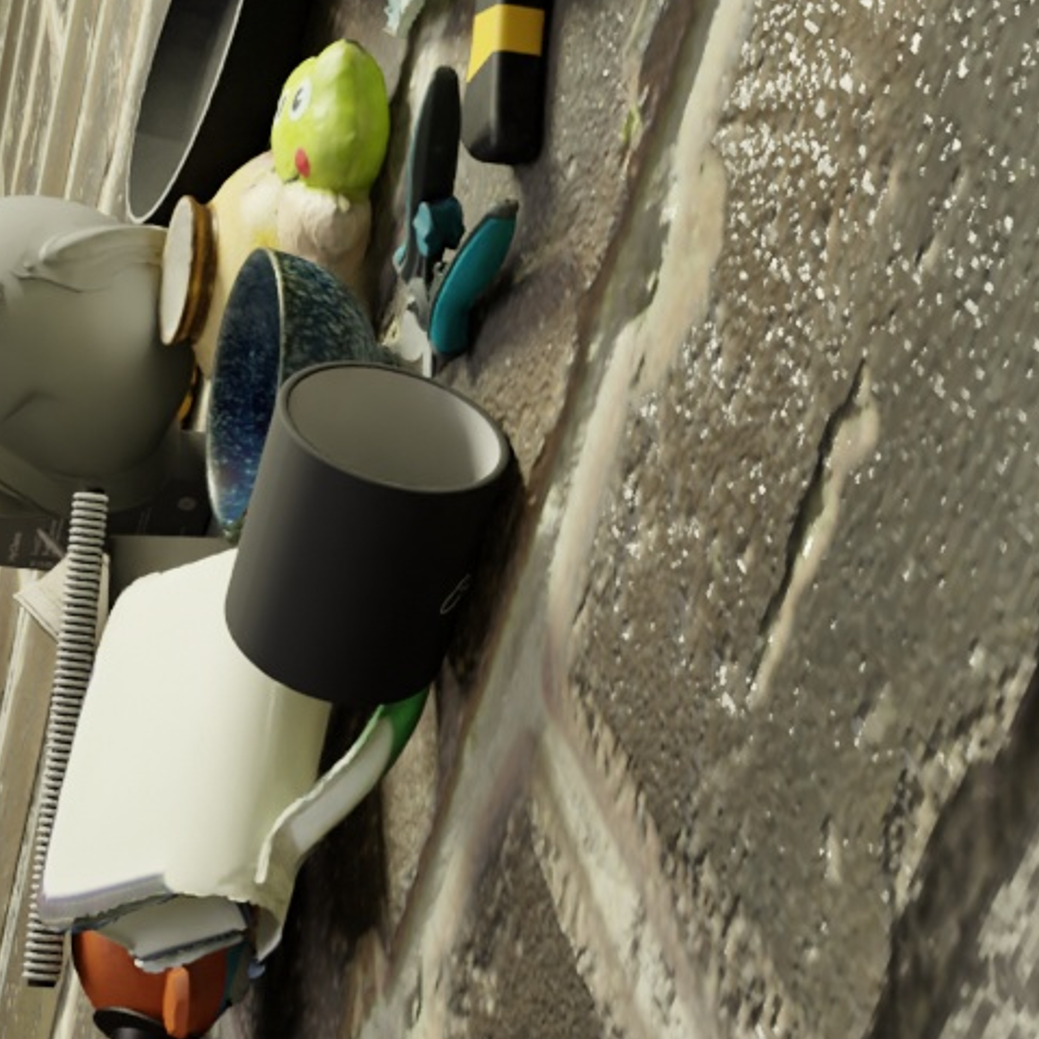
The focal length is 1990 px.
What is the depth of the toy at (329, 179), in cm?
85.0
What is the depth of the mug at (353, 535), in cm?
68.3
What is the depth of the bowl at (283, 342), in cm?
79.5
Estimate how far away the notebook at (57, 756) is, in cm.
90.7
